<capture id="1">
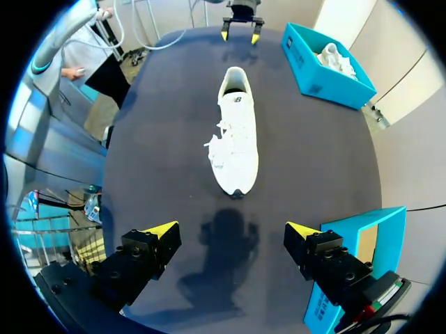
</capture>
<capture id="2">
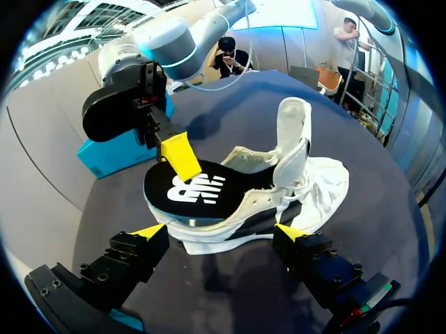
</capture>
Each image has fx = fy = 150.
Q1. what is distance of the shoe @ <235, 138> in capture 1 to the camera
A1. 27.7 cm.

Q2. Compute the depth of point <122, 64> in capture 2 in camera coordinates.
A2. 13.6 cm.

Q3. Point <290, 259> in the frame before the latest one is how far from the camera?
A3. 30.1 cm.

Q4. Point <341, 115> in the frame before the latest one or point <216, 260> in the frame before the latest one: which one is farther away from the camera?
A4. Point <341, 115> in the frame before the latest one.

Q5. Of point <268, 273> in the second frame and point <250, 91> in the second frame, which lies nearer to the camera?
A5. Point <268, 273> in the second frame.

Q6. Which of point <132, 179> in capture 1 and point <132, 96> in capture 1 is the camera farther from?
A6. Point <132, 96> in capture 1.

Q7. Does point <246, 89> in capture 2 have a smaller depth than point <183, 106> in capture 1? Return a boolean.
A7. False

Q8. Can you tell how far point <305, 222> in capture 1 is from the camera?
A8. 32.1 cm.

